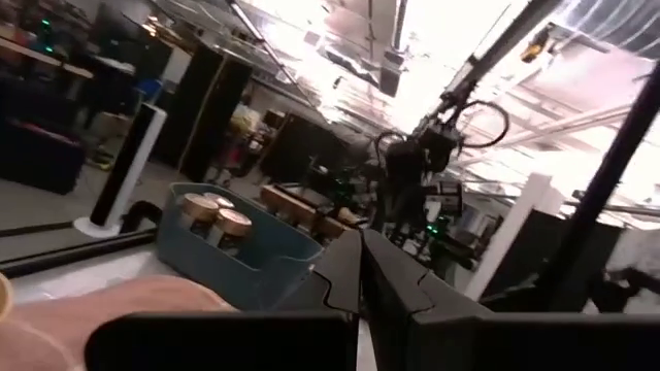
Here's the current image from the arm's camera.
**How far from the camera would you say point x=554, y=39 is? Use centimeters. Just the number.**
310.1

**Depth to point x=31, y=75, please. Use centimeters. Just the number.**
319.7

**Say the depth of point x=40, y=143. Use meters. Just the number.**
2.576

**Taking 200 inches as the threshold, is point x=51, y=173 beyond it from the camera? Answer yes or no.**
no

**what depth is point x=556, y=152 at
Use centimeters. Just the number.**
440.4

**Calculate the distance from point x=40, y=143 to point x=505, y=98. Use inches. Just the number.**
188.9

